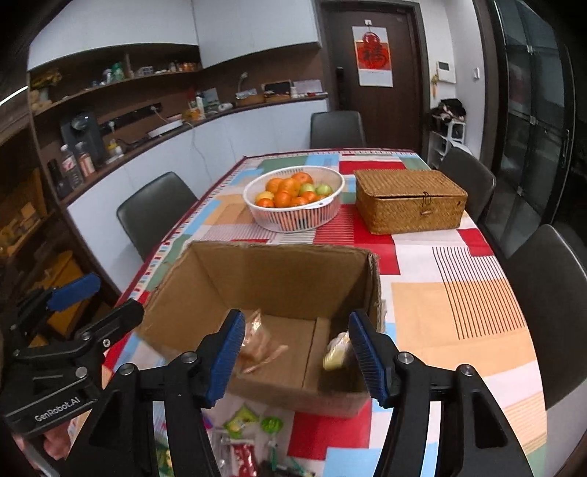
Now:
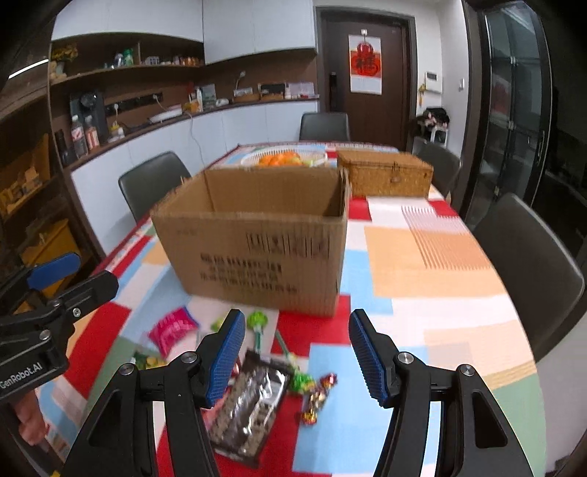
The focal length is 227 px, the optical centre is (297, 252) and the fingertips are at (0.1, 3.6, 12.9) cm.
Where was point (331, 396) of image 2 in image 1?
out of view
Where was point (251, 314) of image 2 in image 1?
[264, 422]
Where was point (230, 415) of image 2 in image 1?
out of view
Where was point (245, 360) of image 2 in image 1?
[261, 467]
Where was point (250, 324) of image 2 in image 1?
[263, 429]
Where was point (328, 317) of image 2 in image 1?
[348, 418]
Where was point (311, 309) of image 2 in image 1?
[329, 409]
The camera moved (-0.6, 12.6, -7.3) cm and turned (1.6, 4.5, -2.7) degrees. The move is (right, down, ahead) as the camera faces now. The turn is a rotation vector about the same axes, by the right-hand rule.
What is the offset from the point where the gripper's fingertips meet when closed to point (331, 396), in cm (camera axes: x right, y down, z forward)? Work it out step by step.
Match in image 1: out of view, so can't triangulate
Depth: about 20.6 cm
Right of the camera: about 3.6 cm
Down from the camera: about 15.5 cm
From the fingertips = (right, down, depth) - fingertips = (3.6, 15.5, 20.6) - (0.1, 3.6, 12.9) = (3.5, 11.9, 7.7) cm
If I closed now, would that point be between the fingertips? no
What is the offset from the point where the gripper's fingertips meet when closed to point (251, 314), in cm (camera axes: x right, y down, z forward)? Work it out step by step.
Match in image 1: (264, 422)
Lens distortion: too large to triangulate
Depth: about 27.4 cm
Right of the camera: about -5.8 cm
Down from the camera: about 7.8 cm
From the fingertips = (right, down, depth) - fingertips = (-5.8, 7.8, 27.4) - (0.1, 3.6, 12.9) = (-5.9, 4.2, 14.5) cm
If I closed now, would that point be between the fingertips? no
